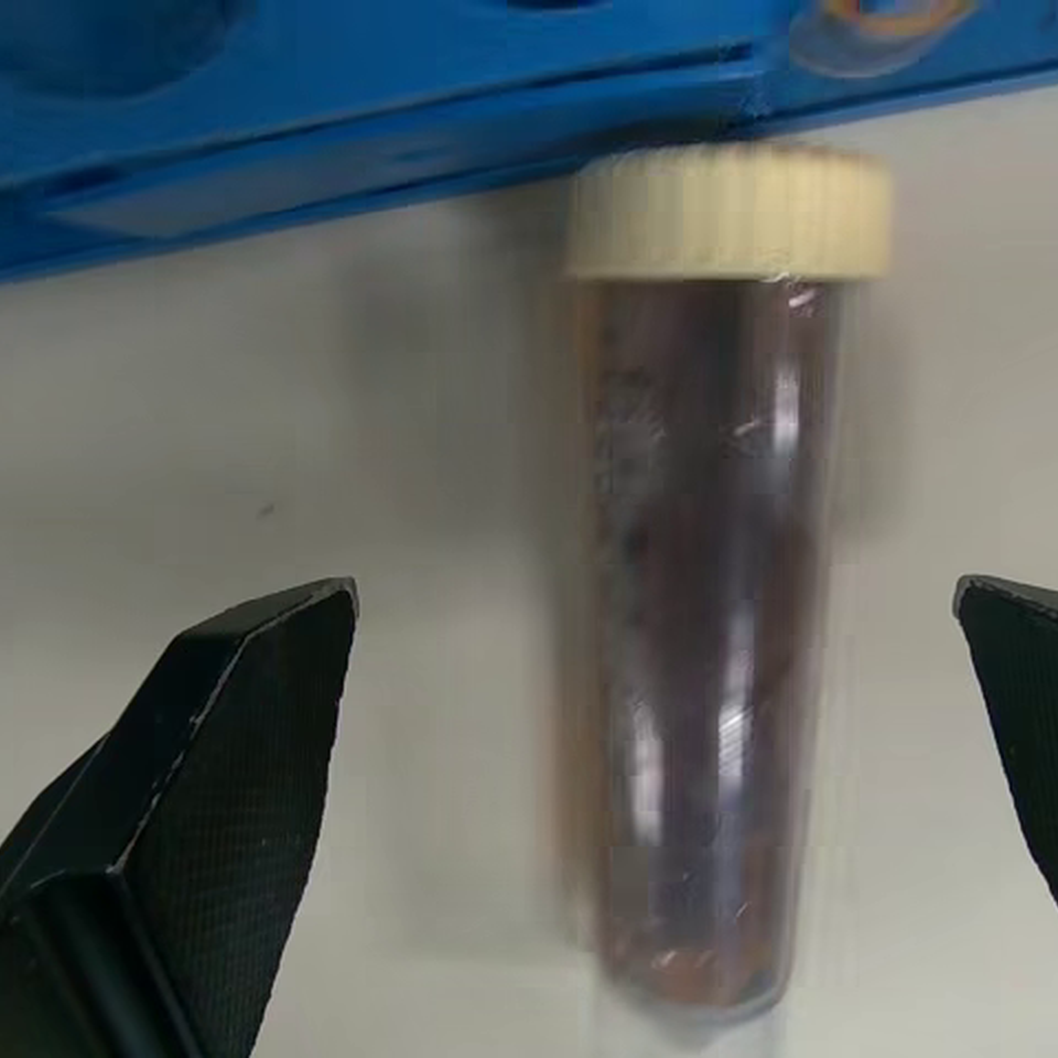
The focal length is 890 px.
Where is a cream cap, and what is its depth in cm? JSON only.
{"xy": [721, 210], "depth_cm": 9.0}
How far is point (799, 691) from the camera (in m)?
0.114
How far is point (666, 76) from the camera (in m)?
0.084
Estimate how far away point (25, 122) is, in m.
0.072
